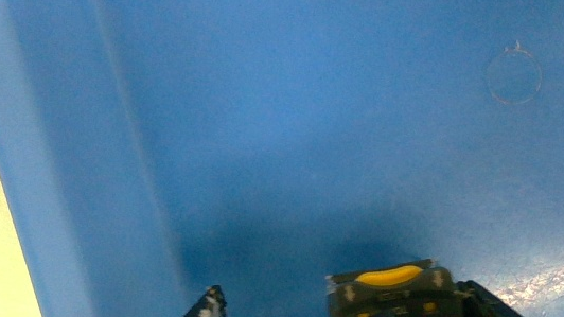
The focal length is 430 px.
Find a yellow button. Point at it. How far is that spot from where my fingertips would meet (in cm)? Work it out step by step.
Where the fingertips would meet: pixel (341, 298), depth: about 10.0 cm
Yellow button: pixel (393, 277), depth: about 9.4 cm
Forward = object depth - fingertip depth = 9.4 - 10.0 = -0.6 cm
Right of the fingertips: about 1.1 cm
Down from the fingertips: about -0.6 cm
Distance = sqrt(forward^2 + right^2 + down^2) = sqrt((-0.6)^2 + 1.1^2 + (-0.6)^2) = 1.4 cm
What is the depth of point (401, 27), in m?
0.127
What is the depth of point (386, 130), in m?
0.126
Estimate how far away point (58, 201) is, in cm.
10.3
